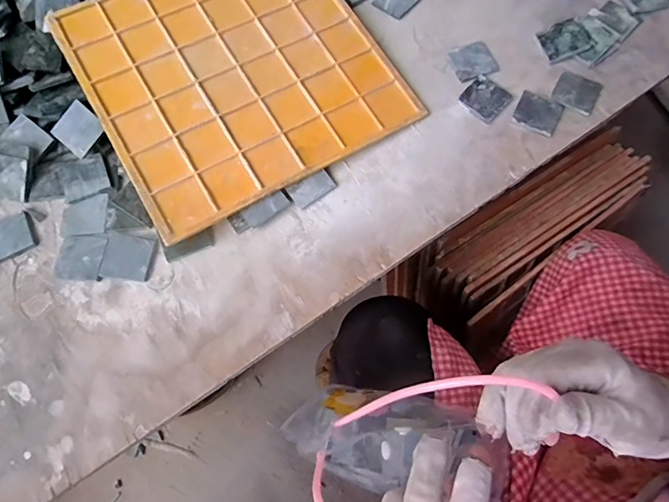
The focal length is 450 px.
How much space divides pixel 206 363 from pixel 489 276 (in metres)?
0.38

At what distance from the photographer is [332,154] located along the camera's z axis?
498mm

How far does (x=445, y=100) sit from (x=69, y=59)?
42.8 centimetres

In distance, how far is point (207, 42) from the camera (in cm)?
52.7

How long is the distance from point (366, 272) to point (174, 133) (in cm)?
25.6

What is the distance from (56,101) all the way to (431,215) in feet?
1.44

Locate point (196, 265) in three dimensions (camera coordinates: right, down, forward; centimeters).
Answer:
(-14.7, 1.6, 47.8)

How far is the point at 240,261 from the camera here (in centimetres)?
47.8

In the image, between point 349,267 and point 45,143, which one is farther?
point 45,143

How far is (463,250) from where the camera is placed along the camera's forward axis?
620mm

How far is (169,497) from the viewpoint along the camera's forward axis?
0.85 m

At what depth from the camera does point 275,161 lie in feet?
1.61

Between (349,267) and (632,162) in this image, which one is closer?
(349,267)

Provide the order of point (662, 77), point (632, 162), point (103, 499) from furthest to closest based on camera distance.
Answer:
point (103, 499) > point (632, 162) > point (662, 77)

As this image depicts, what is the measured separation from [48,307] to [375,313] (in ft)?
1.12

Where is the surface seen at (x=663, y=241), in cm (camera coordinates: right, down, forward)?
(71.4, -2.0, 98.0)

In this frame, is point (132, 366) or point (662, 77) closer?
point (132, 366)

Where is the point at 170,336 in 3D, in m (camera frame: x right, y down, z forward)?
(-0.165, 0.086, 0.456)

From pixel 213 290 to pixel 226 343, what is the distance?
57mm

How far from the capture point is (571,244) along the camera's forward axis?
0.58 m

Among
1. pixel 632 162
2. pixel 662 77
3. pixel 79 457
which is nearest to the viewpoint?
pixel 79 457

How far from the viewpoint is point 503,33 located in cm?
56.3

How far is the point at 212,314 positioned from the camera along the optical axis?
18.12 inches
